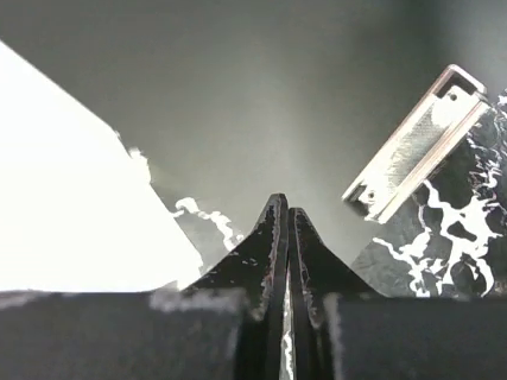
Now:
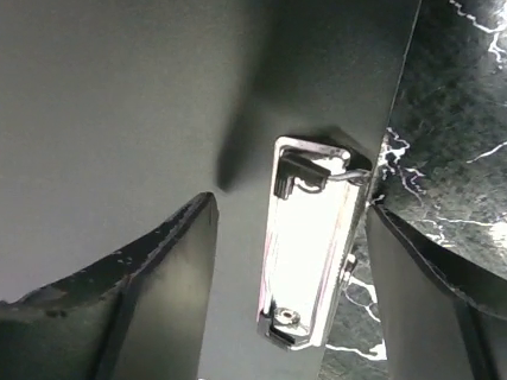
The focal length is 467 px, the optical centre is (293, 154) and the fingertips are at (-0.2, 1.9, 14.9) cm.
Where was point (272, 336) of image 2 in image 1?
[355, 205]
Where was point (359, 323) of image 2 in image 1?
[404, 222]
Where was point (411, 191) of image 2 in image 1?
[496, 127]
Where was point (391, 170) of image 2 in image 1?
[494, 110]
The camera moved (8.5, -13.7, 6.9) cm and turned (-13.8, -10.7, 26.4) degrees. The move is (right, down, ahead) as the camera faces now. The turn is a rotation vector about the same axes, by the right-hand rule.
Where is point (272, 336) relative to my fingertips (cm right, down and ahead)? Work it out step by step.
Match in image 1: (355, 205)
Lens distortion: small
Without the rotation = (355, 205) rotated by (13.8, 10.7, -26.4) degrees = (437, 40)
Shift in y = 40 - 336 = -296 px
Pixels from centre = 40 - 154 = -114 px
Depth = (focal length * move down - pixels from centre * move ahead) / shift = (467 * (-13.7) - (-114) * 6.9) / (-296) = (-6397.9 - (-786.6)) / (-296) = -5611.3 / (-296) = 19.0 cm
Right of the camera = (x - centre x) * depth / focal length = (272 - 293) * 19.0 / 467 = -0.9 cm
Down from the camera = (y - centre y) * depth / focal length = (336 - 154) * 19.0 / 467 = 7.4 cm
From the fingertips = (right, down, depth) - fingertips = (-0.9, 7.4, 19.0) - (-0.2, 1.9, 14.9) = (-0.7, 5.5, 4.1) cm
Between the fingers? no
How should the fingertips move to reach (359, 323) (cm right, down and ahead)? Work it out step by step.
Match in image 1: (404, 222)
Lens distortion: small
Without the rotation = (404, 222) rotated by (13.8, 10.7, -26.4) degrees = (494, 32)
Shift in y = 32 - 323 = -291 px
Pixels from centre = 32 - 154 = -122 px
Depth = (focal length * move down - pixels from centre * move ahead) / shift = (467 * (-13.7) - (-122) * 6.9) / (-291) = (-6397.9 - (-841.8)) / (-291) = -5556.1 / (-291) = 19.1 cm
Right of the camera = (x - centre x) * depth / focal length = (359 - 293) * 19.1 / 467 = 2.7 cm
Down from the camera = (y - centre y) * depth / focal length = (323 - 154) * 19.1 / 467 = 6.9 cm
From the fingertips = (right, down, depth) - fingertips = (2.7, 6.9, 19.1) - (-0.2, 1.9, 14.9) = (2.9, 5.0, 4.2) cm
Between the fingers? no
